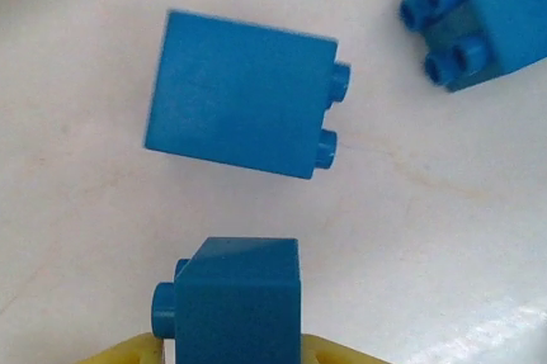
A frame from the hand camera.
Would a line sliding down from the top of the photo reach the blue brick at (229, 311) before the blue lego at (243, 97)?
No.

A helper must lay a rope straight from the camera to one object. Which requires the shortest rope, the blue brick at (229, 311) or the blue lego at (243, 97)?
The blue brick.

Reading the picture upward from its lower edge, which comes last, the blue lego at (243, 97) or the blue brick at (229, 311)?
The blue lego.

